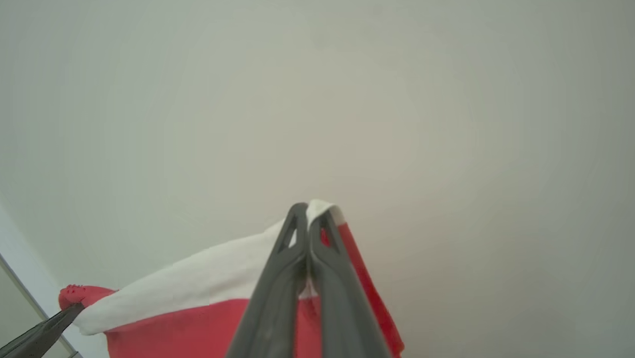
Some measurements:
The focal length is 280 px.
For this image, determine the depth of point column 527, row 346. 28.8 cm
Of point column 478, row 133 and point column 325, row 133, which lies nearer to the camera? point column 478, row 133
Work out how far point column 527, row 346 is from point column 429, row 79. 29.8 cm
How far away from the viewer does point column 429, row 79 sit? 25.1 cm
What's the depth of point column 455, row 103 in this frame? 24.3 cm
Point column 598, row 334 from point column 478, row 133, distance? 23.8 cm
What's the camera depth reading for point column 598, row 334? 26.0 cm
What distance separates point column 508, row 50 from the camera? 25.9 cm
